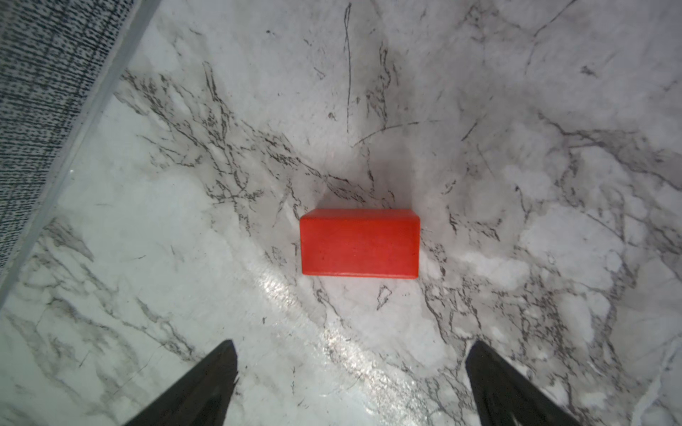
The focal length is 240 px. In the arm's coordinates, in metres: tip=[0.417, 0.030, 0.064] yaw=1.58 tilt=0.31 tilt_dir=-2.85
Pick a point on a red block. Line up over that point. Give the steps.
Red block: pixel (353, 241)
Where the gripper would land: (357, 285)
Offset right in the picture ≈ 0.000 m
Offset up in the picture ≈ 0.035 m
Picture right, in the arm's axes = (cos(yaw), sin(yaw)) = (cos(1.58), sin(1.58)) = (-0.009, 1.000)
Picture up, in the arm's axes = (-sin(yaw), cos(yaw)) = (-1.000, -0.009)
Move = offset right × picture right + offset up × picture up = 0.000 × (-0.009, 1.000) + 0.035 × (-1.000, -0.009) = (-0.035, 0.000) m
Goal = tip + move = (0.417, 0.030) + (-0.035, 0.000) = (0.382, 0.030) m
Length of the move = √((-0.035)² + 0.000²) = 0.035 m
Lined up before the move (within 0.02 m)? 0.035 ≥ 0.02, so no
